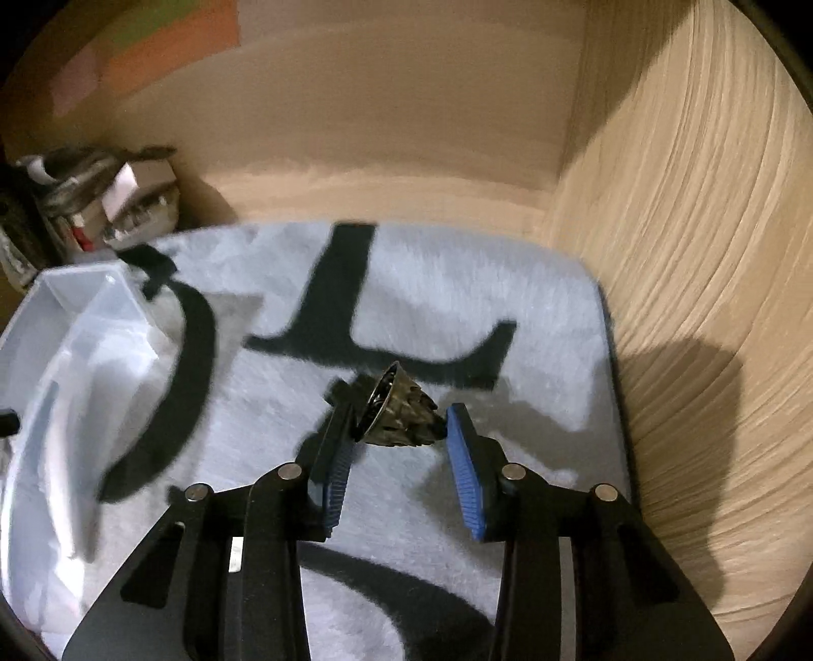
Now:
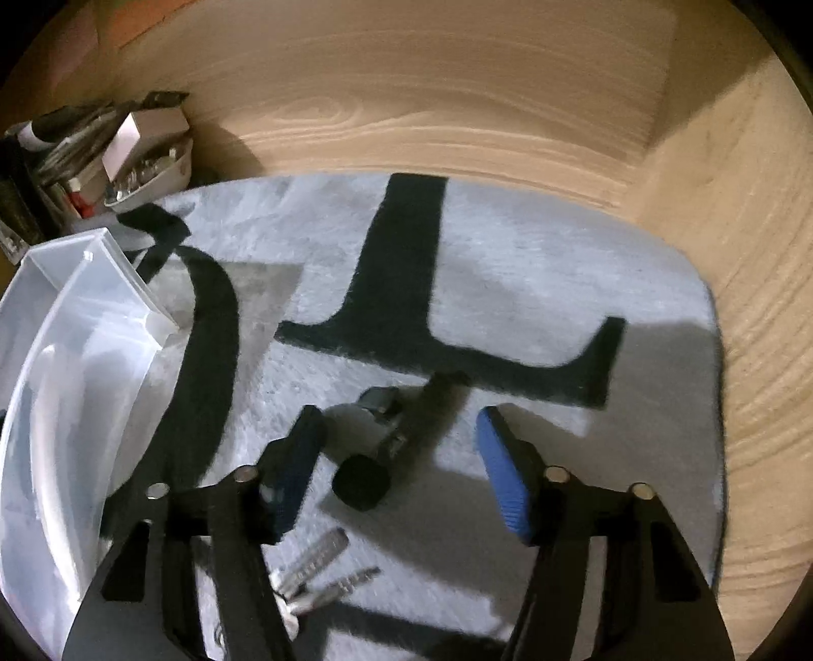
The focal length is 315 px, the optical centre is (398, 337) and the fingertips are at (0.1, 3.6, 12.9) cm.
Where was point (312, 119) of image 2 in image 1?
[276, 175]
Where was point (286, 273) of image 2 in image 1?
[251, 301]
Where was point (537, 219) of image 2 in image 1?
[443, 250]
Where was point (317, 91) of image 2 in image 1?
[281, 151]
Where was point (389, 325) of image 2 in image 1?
[322, 335]
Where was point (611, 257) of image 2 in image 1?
[505, 274]
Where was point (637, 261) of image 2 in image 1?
[530, 274]
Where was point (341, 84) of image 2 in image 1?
[298, 146]
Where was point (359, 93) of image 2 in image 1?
[312, 154]
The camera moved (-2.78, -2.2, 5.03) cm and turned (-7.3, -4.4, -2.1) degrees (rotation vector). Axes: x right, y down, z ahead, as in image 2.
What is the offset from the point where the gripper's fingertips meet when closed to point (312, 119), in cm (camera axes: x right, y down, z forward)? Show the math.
Match in image 1: (276, 175)
Lens distortion: too large to triangulate
Depth by eye ≈ 21.6 cm
Right of the camera ≈ -7.4 cm
Down from the camera ≈ -18.8 cm
Offset = (right, down, depth) - fingertips = (-7.4, -18.8, 21.6) - (0.1, 3.6, 12.9) = (-7.5, -22.4, 8.7) cm
Between the fingers? no
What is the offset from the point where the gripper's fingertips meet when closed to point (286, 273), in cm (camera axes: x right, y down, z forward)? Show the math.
Match in image 1: (251, 301)
Lens distortion: small
With the camera's turn undone = (251, 301) rotated by (7.3, 4.4, 2.1) degrees = (279, 256)
Disparity in y = 256 - 273 = -17 px
Pixels from centre = 256 - 337 = -81 px
Depth = (focal length × move down - pixels from centre × move ahead) / disparity = (315 × (-2.2) - (-81) × 5.03) / (-17) = (-693 - (-407.43)) / (-17) = -285.57 / (-17) = 16.8 cm
Right of the camera ≈ -6.3 cm
Down from the camera ≈ -3.7 cm
Offset = (right, down, depth) - fingertips = (-6.3, -3.7, 16.8) - (0.1, 3.6, 12.9) = (-6.4, -7.3, 3.9) cm
Between the fingers? no
